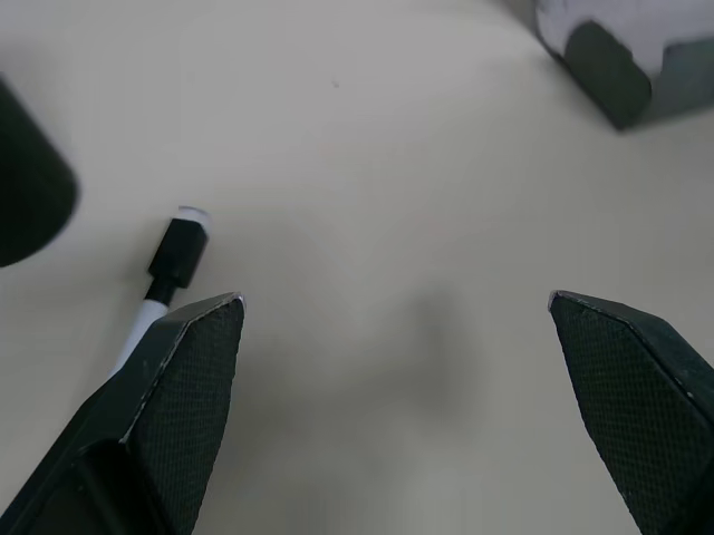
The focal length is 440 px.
Prompt: camera to pixel (659, 96) distance pls
Response: 185mm

Prompt: Verify: pixel (582, 59) has smaller depth from the camera than pixel (591, 332). (yes/no)
Response: no

Prompt: Which is nearer to the camera, would you say: pixel (690, 498) or pixel (44, 256)?
Response: pixel (690, 498)

Prompt: Compare the depth of pixel (409, 295) and pixel (649, 460). Which is farther?
Response: pixel (409, 295)

